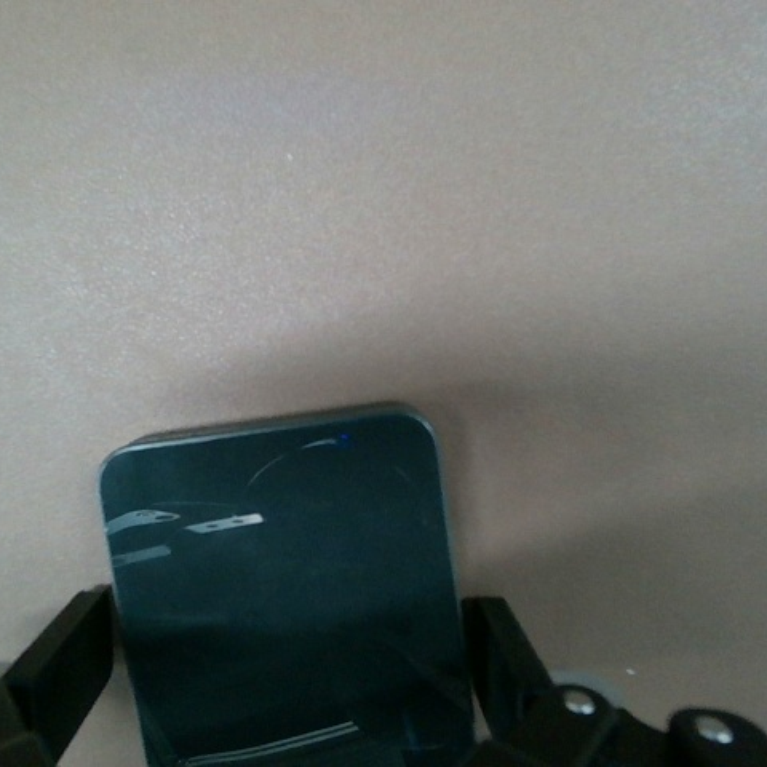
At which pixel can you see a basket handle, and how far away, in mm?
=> can't see any basket handle
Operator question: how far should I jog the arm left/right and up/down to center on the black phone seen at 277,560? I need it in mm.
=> left 2 / up 27
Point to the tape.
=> not found
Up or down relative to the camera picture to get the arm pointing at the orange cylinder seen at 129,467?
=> not found
